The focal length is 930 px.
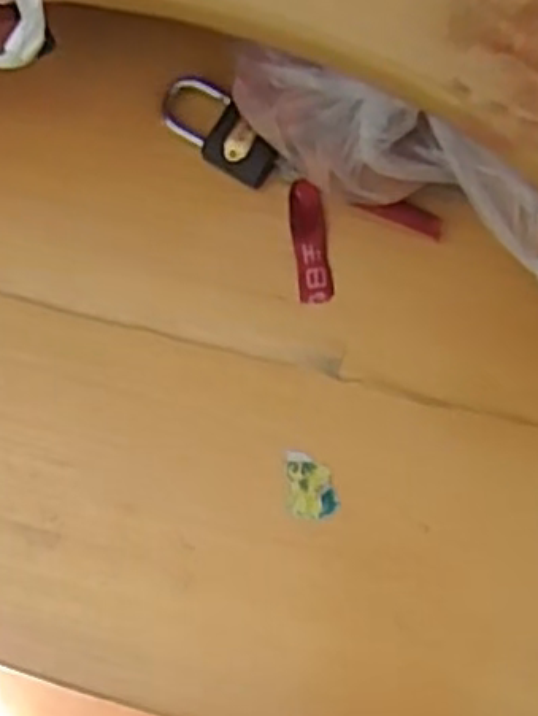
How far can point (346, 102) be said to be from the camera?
458mm

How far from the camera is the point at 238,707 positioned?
18.69 inches

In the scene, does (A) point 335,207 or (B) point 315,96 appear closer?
(B) point 315,96

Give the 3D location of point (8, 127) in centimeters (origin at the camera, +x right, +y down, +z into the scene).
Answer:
(-14.8, -12.8, 56.0)

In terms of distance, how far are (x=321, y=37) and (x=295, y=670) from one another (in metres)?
0.30

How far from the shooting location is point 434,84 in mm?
406

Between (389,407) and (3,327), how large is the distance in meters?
0.22

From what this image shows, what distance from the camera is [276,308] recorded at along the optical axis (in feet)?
1.71

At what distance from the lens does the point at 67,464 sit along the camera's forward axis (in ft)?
1.67

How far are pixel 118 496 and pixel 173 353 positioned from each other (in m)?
0.09

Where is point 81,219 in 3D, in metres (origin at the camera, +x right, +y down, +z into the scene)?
(-0.105, -0.075, 0.543)

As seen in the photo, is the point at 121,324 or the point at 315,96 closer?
the point at 315,96

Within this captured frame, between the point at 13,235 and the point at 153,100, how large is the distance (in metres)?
0.11

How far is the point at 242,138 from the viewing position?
1.698 feet

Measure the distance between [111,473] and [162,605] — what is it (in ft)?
0.25

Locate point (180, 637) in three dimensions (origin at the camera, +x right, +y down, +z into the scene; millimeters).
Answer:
(-48, 151, 486)

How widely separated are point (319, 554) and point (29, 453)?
6.68 inches

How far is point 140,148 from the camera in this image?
0.54m

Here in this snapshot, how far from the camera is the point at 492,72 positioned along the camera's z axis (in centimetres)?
40.4

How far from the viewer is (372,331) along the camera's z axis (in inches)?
20.07

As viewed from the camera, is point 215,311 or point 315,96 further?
point 215,311
